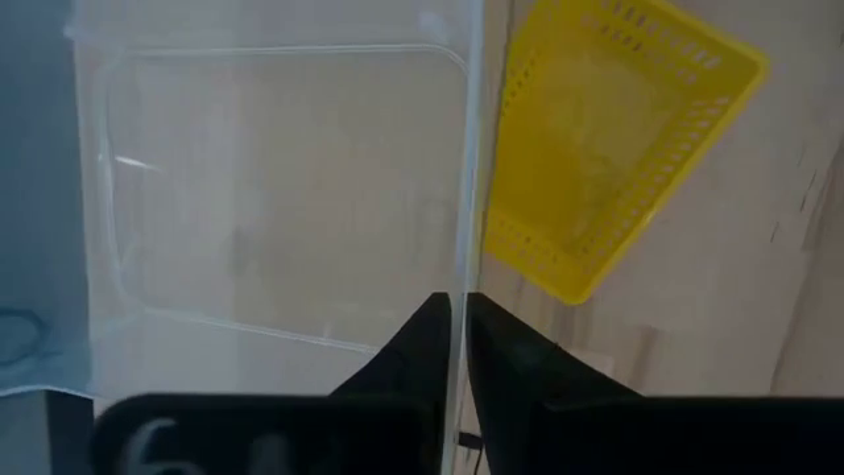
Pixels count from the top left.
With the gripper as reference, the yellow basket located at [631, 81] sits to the right.
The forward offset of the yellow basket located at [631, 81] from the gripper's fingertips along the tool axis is 18.5 cm.
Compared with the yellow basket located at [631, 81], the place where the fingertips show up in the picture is lower.
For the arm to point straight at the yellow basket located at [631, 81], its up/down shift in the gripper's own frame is 5.9 cm up.
